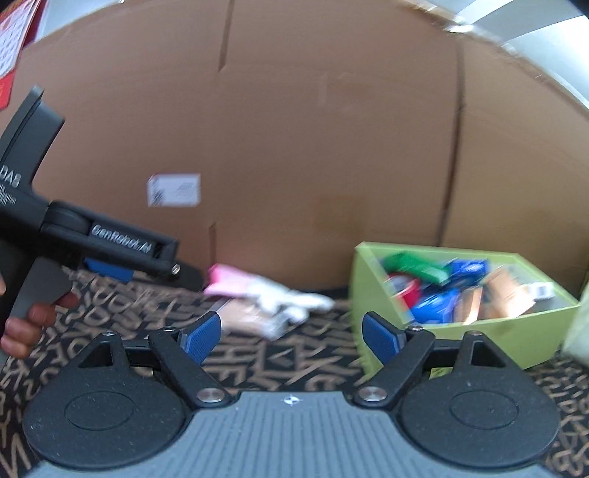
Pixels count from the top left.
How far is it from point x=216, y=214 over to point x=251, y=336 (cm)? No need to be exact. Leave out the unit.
17

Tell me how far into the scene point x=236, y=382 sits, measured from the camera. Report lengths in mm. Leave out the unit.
220

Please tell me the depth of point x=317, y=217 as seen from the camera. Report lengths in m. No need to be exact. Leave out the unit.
0.37

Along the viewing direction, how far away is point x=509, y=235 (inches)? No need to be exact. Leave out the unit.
14

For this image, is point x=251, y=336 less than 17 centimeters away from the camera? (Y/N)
N

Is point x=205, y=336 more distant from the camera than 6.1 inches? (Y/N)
N

